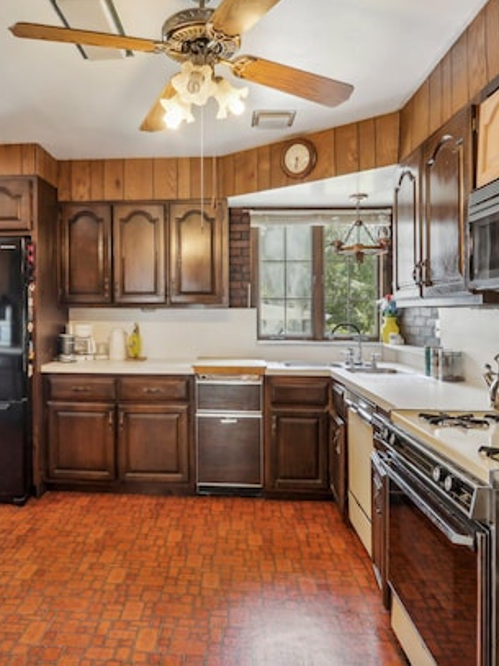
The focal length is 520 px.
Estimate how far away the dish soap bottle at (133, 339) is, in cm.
412.5
